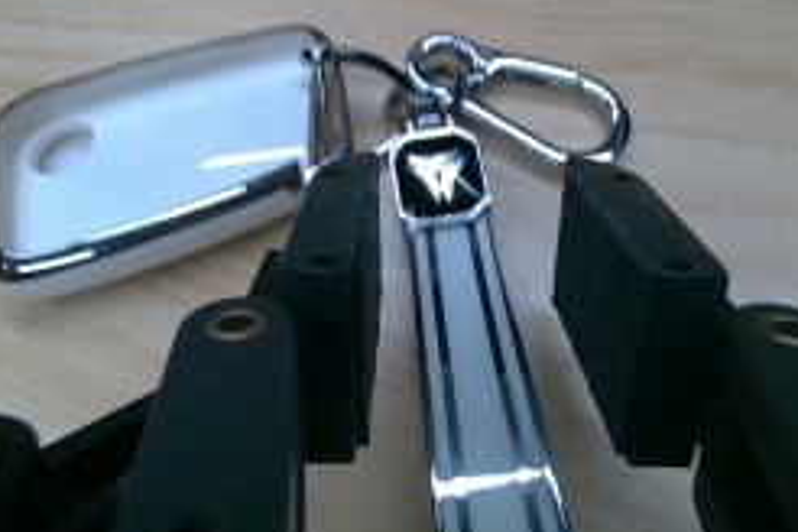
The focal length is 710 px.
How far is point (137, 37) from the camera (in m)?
0.160
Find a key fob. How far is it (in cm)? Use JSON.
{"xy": [150, 157], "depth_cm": 12.9}
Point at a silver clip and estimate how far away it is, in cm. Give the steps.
Location: (455, 66)
Edges: (415, 43), (621, 146)
Span in the image = √((621 - 415)² + (146 - 43)²) = 230 px
True span ≈ 4.7 cm
Distance from the camera = focal length · true span / span in the image = 710 · 4.7 / 230 = 14.5 cm
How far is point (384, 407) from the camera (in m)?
0.117
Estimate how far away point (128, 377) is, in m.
0.120
